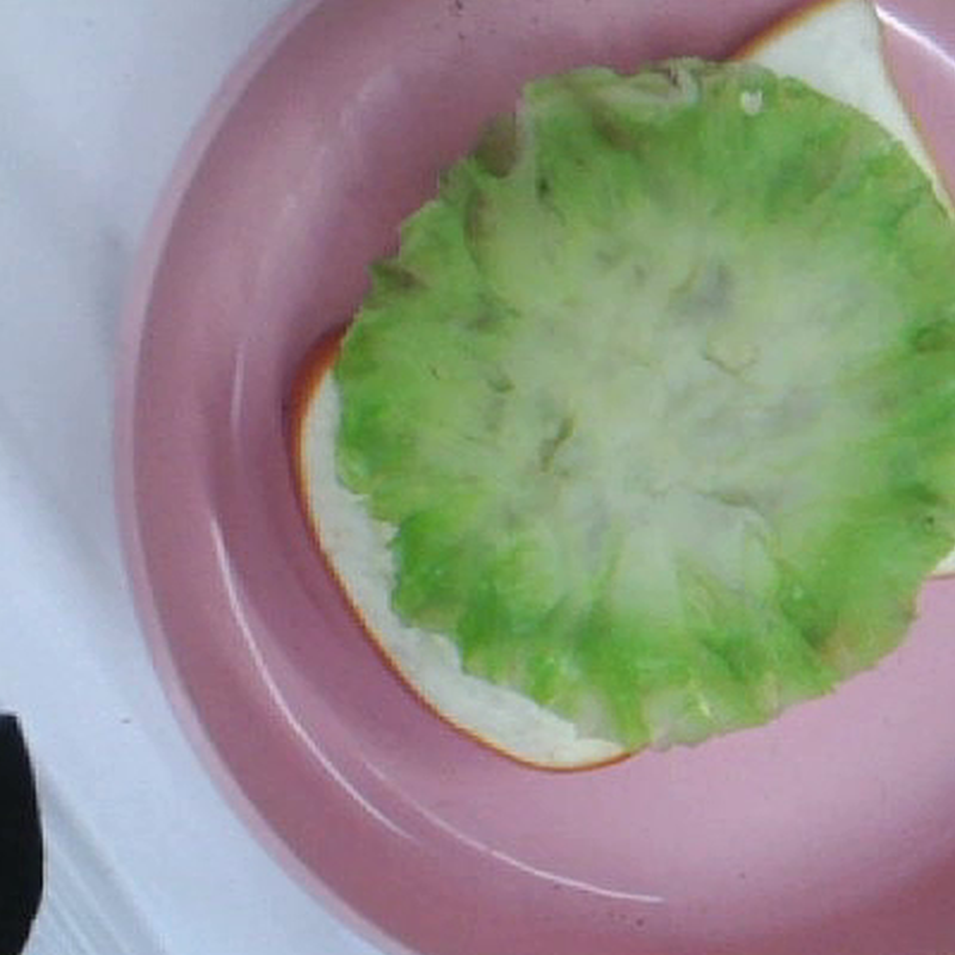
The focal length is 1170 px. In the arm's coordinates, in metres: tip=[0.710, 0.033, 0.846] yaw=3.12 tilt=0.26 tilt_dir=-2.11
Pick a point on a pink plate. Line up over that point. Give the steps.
Pink plate: pixel (762, 879)
Where the gripper would land: (438, 602)
Gap right in the picture ≈ 0.068 m
Gap up in the picture ≈ -0.065 m
Picture right, in the arm's axes = (cos(yaw), sin(yaw)) = (cos(3.12), sin(3.12)) = (-1.000, 0.022)
Picture up, in the arm's axes = (-sin(yaw), cos(yaw)) = (-0.022, -1.000)
Move = gap right · picture right + gap up · picture up = 0.068 · (-1.000, 0.022) + (-0.065) · (-0.022, -1.000) = (-0.067, 0.066) m
Target = tip + move = (0.710, 0.033) + (-0.067, 0.066) = (0.643, 0.099) m
Length of the move = √((-0.067)² + 0.066²) = 0.094 m
Lined up to begin with (within 0.02 m)? 0.094 ≥ 0.02, so no
